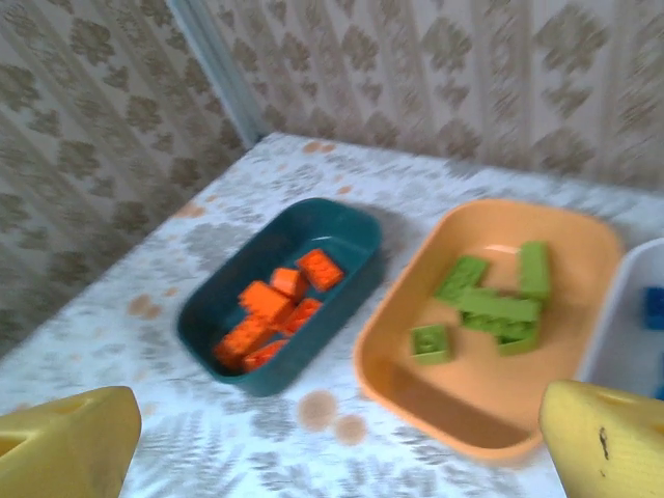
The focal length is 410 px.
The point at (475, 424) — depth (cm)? 33.8 cm
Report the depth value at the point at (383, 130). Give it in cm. 67.7 cm
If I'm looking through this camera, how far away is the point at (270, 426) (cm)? 40.4 cm
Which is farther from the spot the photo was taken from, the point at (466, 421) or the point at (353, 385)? the point at (353, 385)
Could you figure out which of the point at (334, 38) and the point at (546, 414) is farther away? the point at (334, 38)
